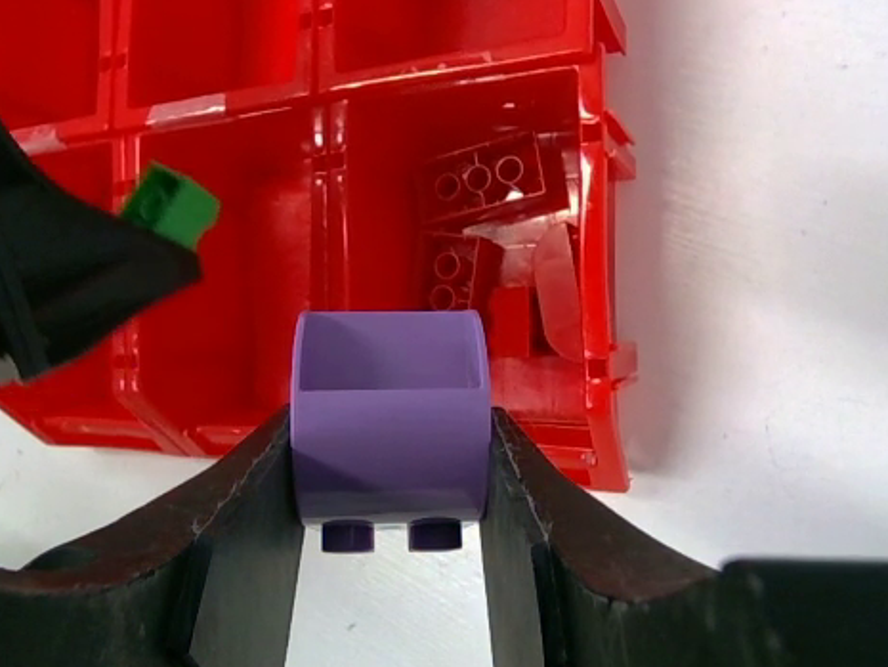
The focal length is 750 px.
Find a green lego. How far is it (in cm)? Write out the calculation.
Pixel: (167, 203)
Opposite edges: (136, 189), (214, 225)
Size in the image = √((214 − 136)² + (225 − 189)²) = 86 px
Physical size ≈ 3.4 cm
Distance = focal length × physical size / size in the image = 750 × 3.4 / 86 = 29.7 cm
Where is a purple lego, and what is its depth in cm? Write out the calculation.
Pixel: (392, 388)
Opposite edges: (390, 314), (390, 522)
Size in the image = 522 − 314 = 208 px
Physical size ≈ 3.7 cm
Distance = focal length × physical size / size in the image = 750 × 3.7 / 208 = 13.3 cm
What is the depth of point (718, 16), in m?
0.33
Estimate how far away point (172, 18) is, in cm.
39.4
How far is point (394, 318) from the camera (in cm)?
13.8
